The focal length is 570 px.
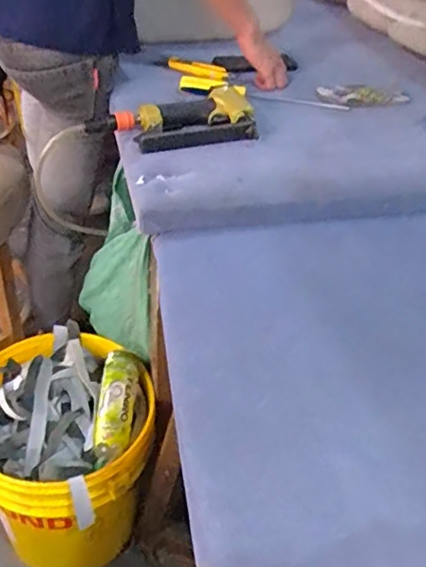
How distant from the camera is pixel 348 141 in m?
0.876

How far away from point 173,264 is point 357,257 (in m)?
0.224

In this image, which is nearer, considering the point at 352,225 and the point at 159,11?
the point at 352,225

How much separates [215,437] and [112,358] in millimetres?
543

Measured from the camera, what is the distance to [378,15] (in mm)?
1285

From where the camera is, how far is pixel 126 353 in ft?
3.360

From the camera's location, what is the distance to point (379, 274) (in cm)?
67.8

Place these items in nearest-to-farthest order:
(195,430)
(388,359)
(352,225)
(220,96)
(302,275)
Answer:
(195,430), (388,359), (302,275), (352,225), (220,96)

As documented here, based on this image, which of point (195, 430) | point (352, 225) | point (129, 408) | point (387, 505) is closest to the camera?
point (387, 505)

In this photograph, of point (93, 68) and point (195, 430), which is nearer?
point (195, 430)

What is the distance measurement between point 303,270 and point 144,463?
52.2 cm

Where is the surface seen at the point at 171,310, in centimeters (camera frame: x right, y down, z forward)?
(-4.6, 3.0, 63.4)

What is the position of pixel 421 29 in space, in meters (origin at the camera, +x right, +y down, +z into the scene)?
(0.420, -0.513, 1.154)

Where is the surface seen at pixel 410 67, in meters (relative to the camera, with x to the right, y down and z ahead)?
(0.397, -0.435, 1.150)

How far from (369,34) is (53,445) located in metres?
1.070

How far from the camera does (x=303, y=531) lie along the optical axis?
1.480ft

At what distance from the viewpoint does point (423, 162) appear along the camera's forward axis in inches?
33.70

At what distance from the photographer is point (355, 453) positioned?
504 mm

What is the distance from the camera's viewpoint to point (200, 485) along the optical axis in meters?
0.478

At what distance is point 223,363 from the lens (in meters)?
0.580

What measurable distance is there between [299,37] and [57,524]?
104.2 cm

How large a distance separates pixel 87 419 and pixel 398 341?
57.3 cm

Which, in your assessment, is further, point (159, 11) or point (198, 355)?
point (159, 11)
